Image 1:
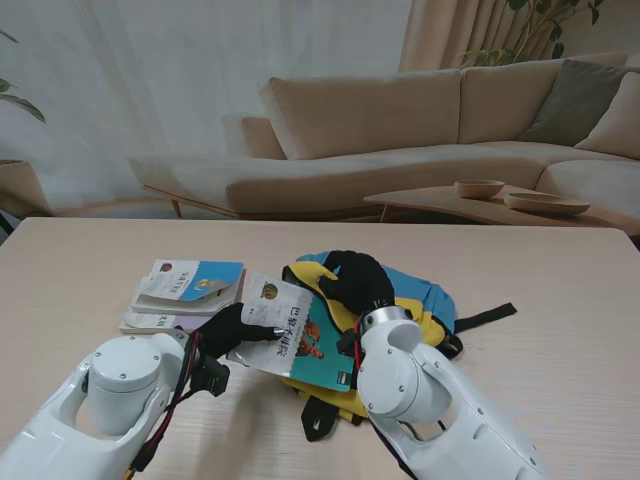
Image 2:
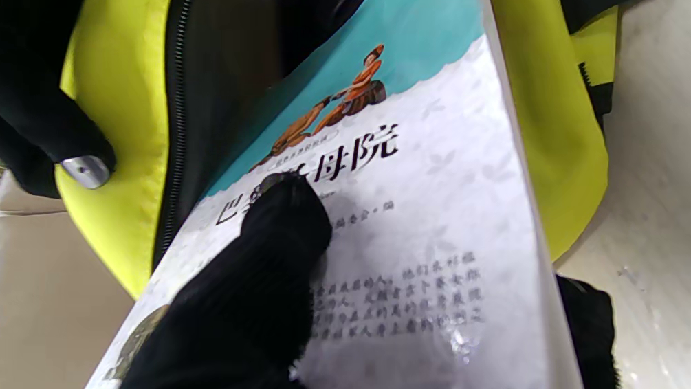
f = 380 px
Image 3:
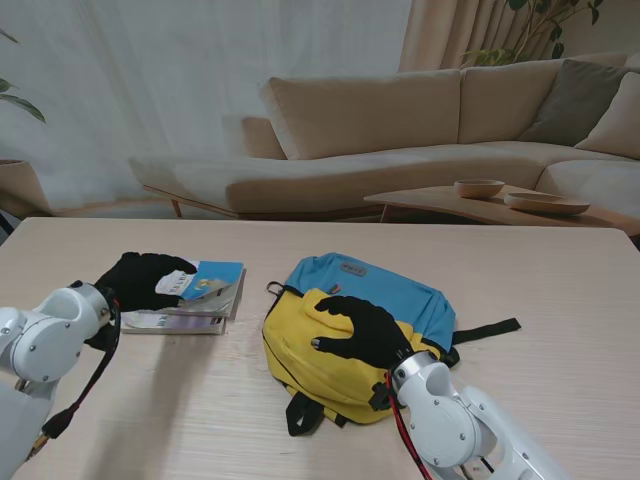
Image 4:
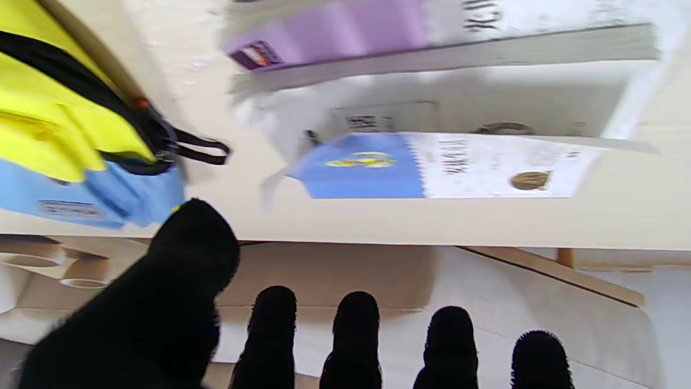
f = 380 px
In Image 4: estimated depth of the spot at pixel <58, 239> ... 74.2 cm.
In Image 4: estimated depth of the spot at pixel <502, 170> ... 29.4 cm.
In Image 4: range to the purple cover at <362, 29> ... 20.5 cm.
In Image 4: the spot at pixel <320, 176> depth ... 33.3 cm.
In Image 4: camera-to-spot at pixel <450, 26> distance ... 19.4 cm.
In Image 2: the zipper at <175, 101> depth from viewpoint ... 17.2 cm.
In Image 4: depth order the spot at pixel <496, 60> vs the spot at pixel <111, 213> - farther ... The spot at pixel <111, 213>.
